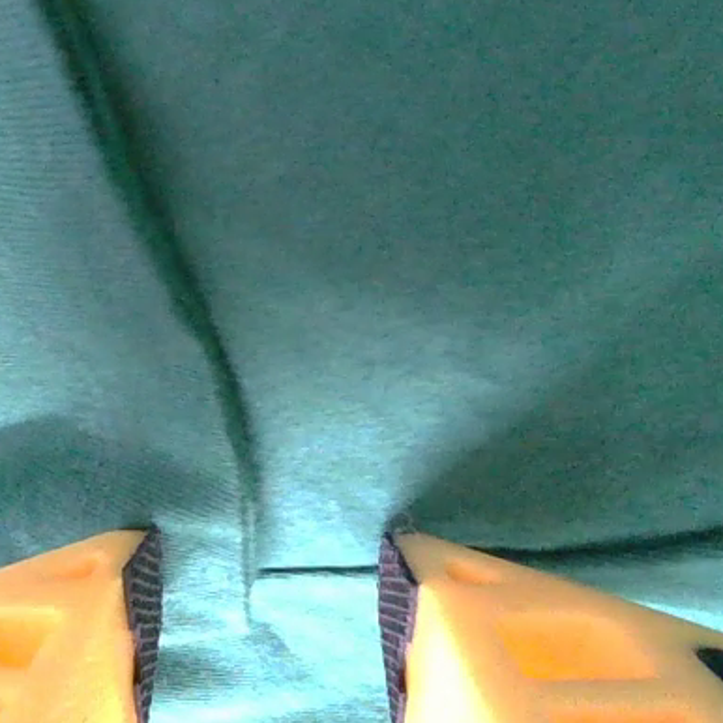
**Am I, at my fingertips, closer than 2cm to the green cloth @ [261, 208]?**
nope

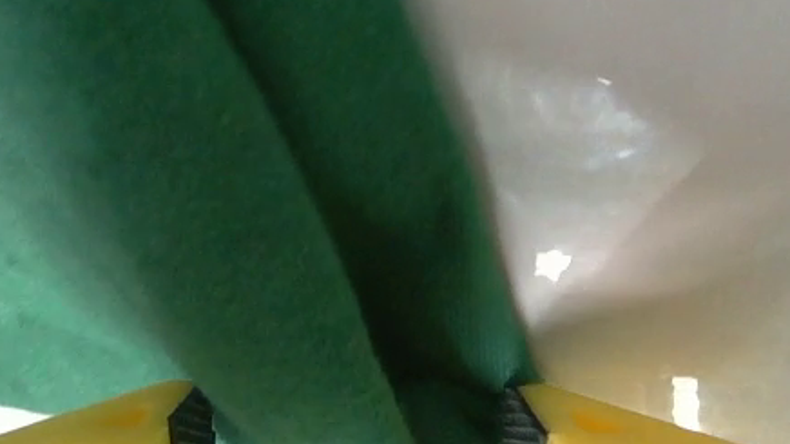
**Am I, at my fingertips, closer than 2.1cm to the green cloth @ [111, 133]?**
nope

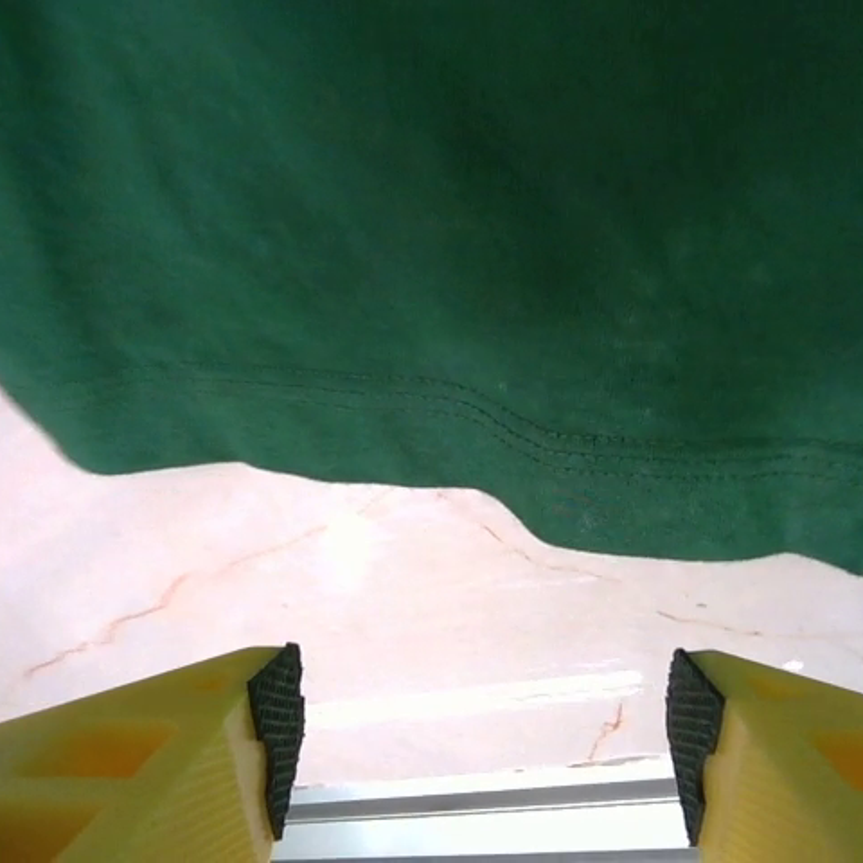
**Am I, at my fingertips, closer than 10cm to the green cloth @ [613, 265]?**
yep

